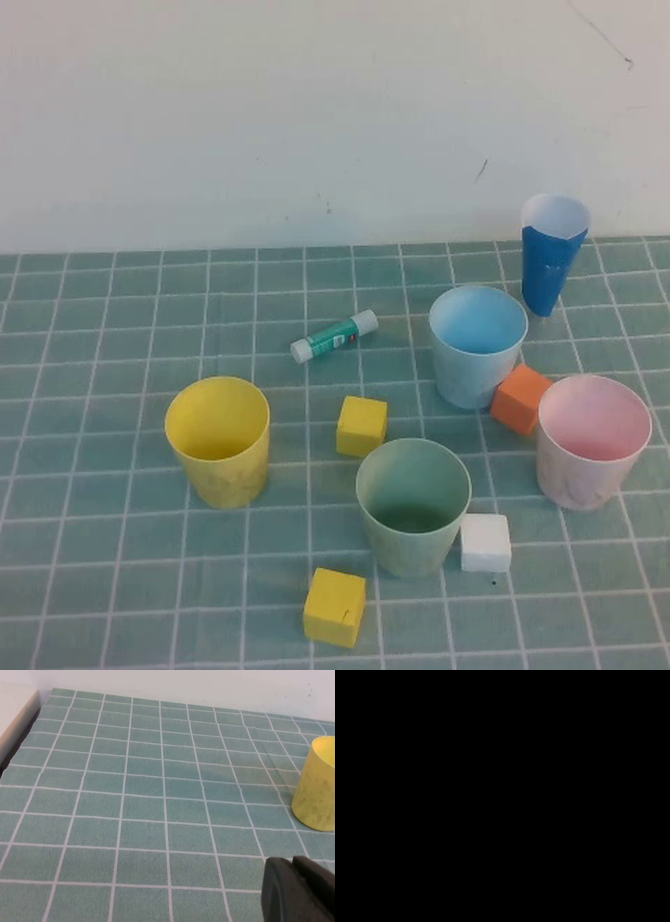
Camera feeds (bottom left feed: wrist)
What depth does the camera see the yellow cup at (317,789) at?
Approx. 32.8 centimeters
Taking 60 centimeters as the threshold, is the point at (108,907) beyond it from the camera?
No
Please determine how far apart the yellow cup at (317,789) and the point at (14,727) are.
Approx. 40.8 centimeters
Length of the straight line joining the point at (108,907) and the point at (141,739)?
Approx. 26.8 centimeters
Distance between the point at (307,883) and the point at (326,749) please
Approx. 30.6 centimeters
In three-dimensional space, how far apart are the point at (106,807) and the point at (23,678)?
Approx. 34.2 centimeters
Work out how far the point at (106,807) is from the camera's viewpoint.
Approx. 34.2 centimeters
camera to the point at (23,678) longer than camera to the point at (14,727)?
Yes
